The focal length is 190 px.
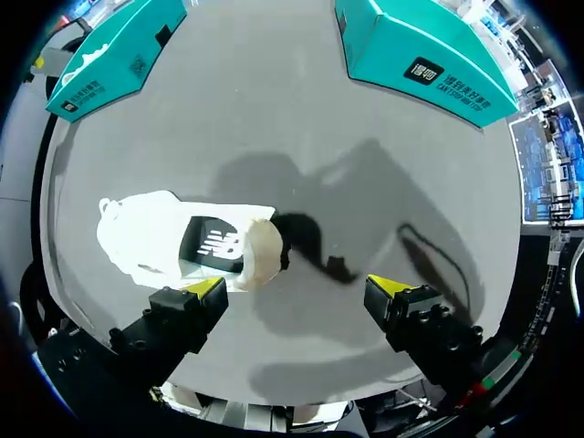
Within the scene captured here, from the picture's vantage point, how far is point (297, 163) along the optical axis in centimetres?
24.6

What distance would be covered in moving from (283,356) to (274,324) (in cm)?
6.6

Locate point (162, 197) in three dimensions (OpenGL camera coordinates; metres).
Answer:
(-0.189, 0.018, -0.228)

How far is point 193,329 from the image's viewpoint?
0.220 ft

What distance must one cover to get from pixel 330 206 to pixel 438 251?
0.672 ft

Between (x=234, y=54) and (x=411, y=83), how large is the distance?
1.020ft

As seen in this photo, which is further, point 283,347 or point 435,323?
point 283,347

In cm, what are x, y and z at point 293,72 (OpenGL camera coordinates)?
(-0.4, 21.9, -25.2)

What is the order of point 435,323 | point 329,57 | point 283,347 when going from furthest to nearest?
point 329,57, point 283,347, point 435,323

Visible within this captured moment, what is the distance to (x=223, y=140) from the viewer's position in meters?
0.242

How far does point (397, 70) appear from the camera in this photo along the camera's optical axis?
20.8cm

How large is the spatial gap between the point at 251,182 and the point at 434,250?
301 millimetres

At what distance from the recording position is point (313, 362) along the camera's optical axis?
0.237 metres

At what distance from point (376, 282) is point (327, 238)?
0.145 metres

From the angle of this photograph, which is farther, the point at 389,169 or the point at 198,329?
the point at 389,169

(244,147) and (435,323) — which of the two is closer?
(435,323)

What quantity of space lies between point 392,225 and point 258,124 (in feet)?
0.769

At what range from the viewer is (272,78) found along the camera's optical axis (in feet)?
0.819

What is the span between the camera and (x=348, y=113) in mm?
253

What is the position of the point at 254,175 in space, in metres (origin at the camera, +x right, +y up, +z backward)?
(-0.054, 0.044, -0.242)

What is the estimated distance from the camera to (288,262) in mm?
240

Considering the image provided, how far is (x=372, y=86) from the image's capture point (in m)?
0.258

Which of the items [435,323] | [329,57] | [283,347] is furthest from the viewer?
[329,57]
